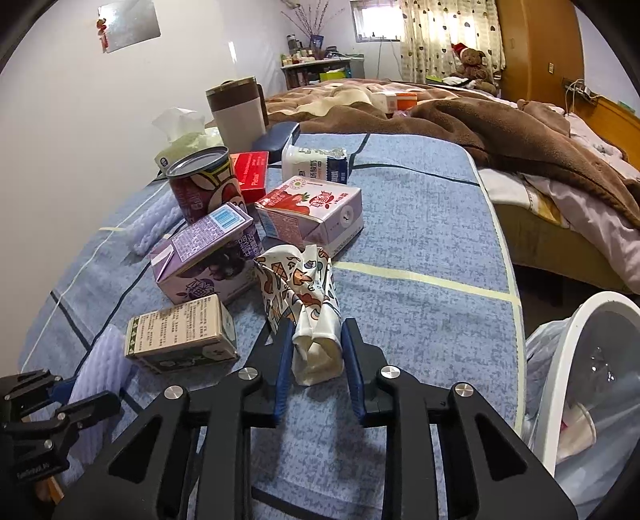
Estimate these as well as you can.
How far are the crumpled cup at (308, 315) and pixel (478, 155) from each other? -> 58.6 centimeters.
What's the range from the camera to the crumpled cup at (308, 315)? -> 11.6 centimeters.
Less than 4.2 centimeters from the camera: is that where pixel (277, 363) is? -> Nope.
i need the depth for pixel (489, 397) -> 9.2 centimeters.
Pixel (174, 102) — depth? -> 107.7 centimeters.
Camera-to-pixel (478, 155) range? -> 44.5 centimeters.
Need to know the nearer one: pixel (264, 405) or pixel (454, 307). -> Pixel (264, 405).
